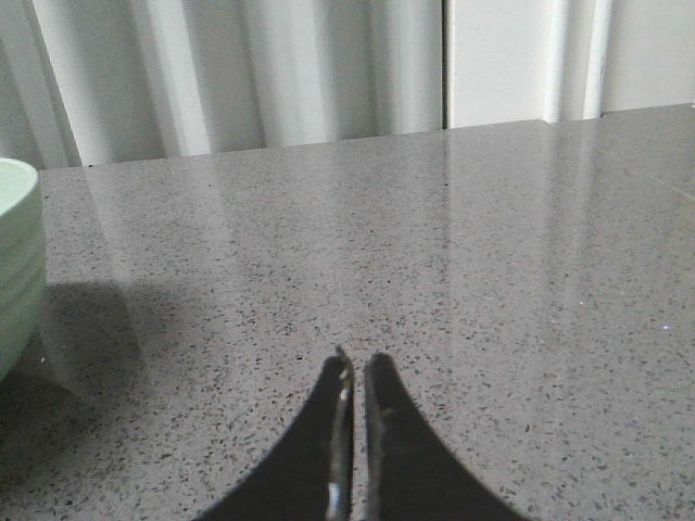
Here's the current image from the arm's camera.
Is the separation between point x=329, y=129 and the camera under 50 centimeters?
nope
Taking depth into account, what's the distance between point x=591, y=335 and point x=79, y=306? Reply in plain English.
As the crow flies, point x=591, y=335 to point x=79, y=306 is 29.4 centimeters.
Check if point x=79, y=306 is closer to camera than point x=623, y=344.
nope
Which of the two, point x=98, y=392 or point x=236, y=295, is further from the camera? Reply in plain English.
Of point x=98, y=392 and point x=236, y=295, the one sitting further away is point x=236, y=295.
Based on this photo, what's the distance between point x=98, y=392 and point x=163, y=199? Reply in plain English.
The straight-line distance between point x=98, y=392 and point x=163, y=199 is 28.7 centimeters.
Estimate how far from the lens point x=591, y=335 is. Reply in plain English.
The depth of point x=591, y=335 is 26.3 centimeters.
